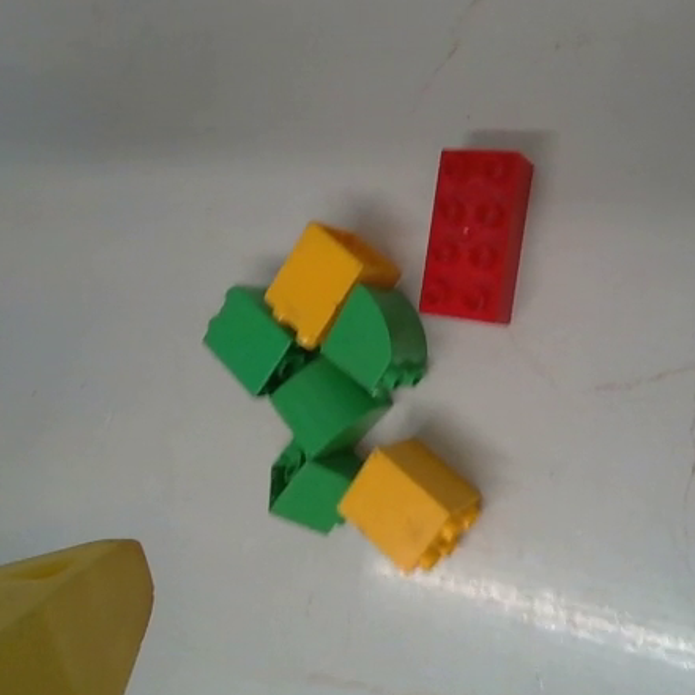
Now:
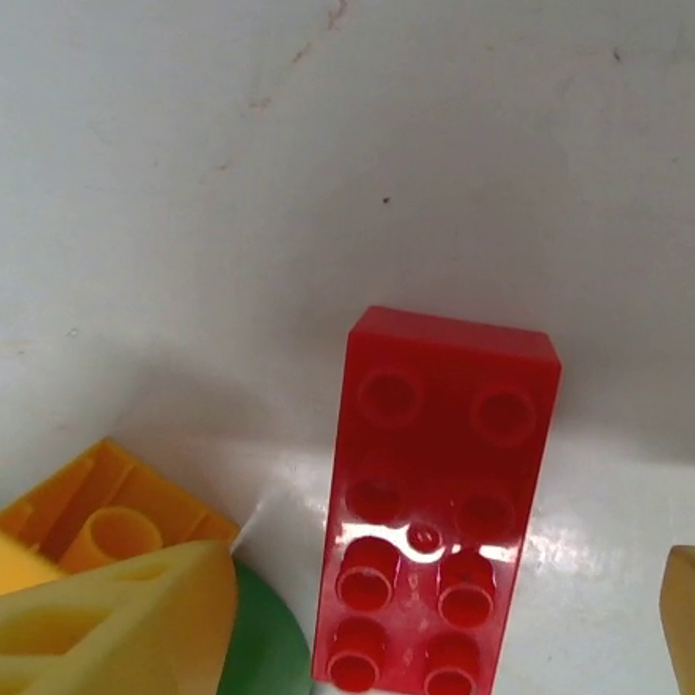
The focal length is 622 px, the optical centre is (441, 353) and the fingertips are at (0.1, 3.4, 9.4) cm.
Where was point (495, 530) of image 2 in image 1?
[492, 222]
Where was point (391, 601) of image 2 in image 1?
[449, 262]
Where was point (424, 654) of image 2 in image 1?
[462, 289]
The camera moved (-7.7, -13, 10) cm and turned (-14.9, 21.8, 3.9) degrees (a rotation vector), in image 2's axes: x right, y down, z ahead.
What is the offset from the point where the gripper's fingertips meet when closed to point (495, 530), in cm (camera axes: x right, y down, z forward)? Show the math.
Match in image 1: (492, 222)
Lens distortion: small
Corrected for the turn = (492, 222) rotated by (14.9, -21.8, -3.9) degrees = (224, 31)
Shift in y = 31 − 530 = -499 px
Pixels from centre = 31 − 353 = -322 px
Depth = (focal length × move down − pixels from centre × move ahead) / shift = (622 × (-13) − (-322) × 10) / (-499) = (-8086 − (-3220)) / (-499) = -4866 / (-499) = 9.8 cm
Right of the camera = (x − centre x) × depth / focal length = (495 − 441) × 9.8 / 622 = 0.9 cm
Down from the camera = (y − centre y) × depth / focal length = (530 − 353) × 9.8 / 622 = 2.8 cm
From the fingertips = (right, down, depth) − fingertips = (0.9, 2.8, 9.8) − (0.1, 3.4, 9.4) = (0.8, -0.6, 0.4) cm
Between the fingers? maybe
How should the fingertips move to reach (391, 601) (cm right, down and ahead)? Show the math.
Match in image 1: (449, 262)
Lens distortion: small
Corrected for the turn = (449, 262) rotated by (14.9, -21.8, -3.9) degrees = (177, 78)
Shift in y = 78 − 601 = -523 px
Pixels from centre = 78 − 353 = -275 px
Depth = (focal length × move down − pixels from centre × move ahead) / shift = (622 × (-13) − (-275) × 10) / (-523) = (-8086 − (-2750)) / (-523) = -5336 / (-523) = 10.2 cm
Right of the camera = (x − centre x) × depth / focal length = (391 − 441) × 10.2 / 622 = -0.8 cm
Down from the camera = (y − centre y) × depth / focal length = (601 − 353) × 10.2 / 622 = 4.1 cm
From the fingertips = (right, down, depth) − fingertips = (-0.8, 4.1, 10.2) − (0.1, 3.4, 9.4) = (-0.9, 0.7, 0.8) cm
Between the fingers? maybe
